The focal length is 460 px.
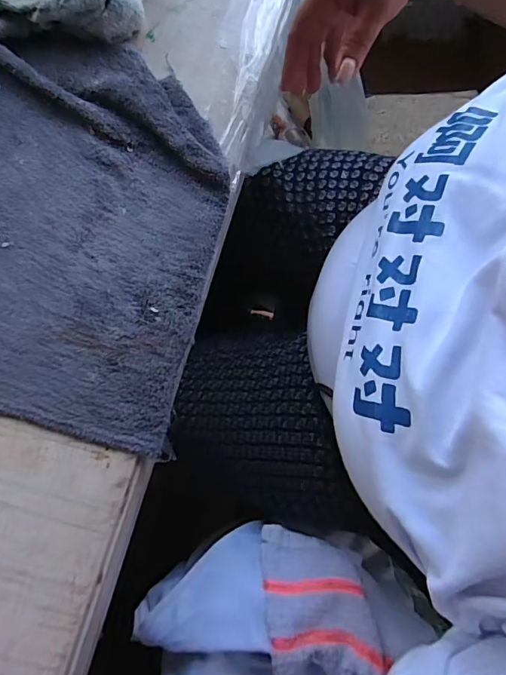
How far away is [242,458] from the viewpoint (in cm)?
49.5

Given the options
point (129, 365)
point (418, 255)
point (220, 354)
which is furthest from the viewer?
point (220, 354)

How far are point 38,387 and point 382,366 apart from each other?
235 millimetres

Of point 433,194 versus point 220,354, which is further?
point 220,354

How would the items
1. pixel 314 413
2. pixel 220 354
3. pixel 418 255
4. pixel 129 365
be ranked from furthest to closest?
pixel 220 354 > pixel 314 413 > pixel 129 365 > pixel 418 255

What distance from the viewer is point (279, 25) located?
14.36 inches

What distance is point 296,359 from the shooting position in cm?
49.9

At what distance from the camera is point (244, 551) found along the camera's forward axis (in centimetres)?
49.0

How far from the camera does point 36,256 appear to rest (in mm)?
351

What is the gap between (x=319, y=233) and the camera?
18.81 inches

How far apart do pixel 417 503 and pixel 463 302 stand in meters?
0.098

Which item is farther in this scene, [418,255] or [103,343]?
[103,343]

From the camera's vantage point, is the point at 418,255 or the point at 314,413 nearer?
the point at 418,255

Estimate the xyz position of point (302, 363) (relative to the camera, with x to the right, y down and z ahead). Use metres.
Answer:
(0.055, 0.020, 0.492)

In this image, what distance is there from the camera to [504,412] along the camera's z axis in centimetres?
18.8

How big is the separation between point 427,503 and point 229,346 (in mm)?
347

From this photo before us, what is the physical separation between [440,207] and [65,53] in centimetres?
34.5

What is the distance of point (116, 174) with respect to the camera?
35.3cm

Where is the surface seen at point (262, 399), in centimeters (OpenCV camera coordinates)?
(1.4, 5.5, 49.6)

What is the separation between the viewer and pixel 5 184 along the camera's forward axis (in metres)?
0.359

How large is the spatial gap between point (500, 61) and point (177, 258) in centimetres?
58.8

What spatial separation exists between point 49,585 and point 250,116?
356mm

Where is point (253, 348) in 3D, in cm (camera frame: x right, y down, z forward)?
(0.4, 0.4, 53.4)
